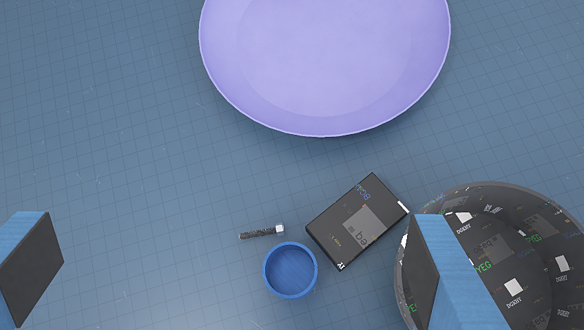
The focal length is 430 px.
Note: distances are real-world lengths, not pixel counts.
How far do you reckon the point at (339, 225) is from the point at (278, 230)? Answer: 1.7 in.
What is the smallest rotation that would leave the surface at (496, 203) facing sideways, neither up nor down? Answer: 7°.
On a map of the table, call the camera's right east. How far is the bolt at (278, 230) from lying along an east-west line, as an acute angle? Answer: 10°.
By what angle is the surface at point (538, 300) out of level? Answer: 0°.
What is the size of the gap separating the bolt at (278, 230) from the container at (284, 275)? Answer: 0.3 in.
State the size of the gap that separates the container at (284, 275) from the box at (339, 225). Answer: 0.3 in.
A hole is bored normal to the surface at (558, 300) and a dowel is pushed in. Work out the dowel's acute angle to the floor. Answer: 9°.
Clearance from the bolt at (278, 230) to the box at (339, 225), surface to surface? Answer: 0.6 in.
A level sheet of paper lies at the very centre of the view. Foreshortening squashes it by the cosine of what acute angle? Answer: 19°.
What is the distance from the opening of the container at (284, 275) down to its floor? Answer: 0.9 in.
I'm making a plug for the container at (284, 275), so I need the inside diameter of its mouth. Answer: 1.2 in.
